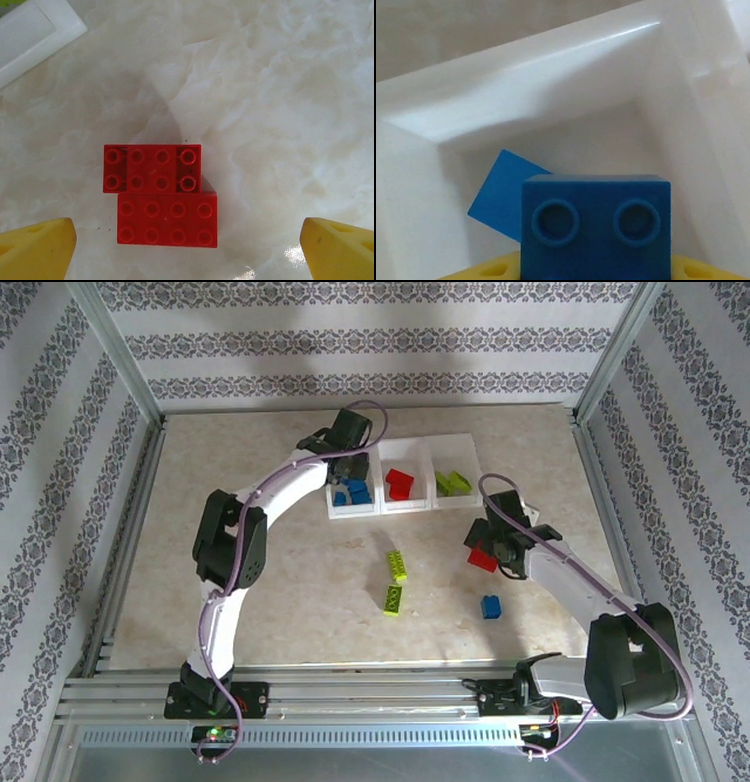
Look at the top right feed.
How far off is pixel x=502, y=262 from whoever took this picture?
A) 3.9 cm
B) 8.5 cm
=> B)
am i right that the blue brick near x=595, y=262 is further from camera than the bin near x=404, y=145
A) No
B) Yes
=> A)
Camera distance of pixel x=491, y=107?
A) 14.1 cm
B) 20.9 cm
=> A)
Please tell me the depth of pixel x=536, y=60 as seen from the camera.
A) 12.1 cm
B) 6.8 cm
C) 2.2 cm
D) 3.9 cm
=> A)
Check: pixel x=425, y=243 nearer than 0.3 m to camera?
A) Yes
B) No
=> A)
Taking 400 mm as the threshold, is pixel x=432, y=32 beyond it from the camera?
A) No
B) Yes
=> A)
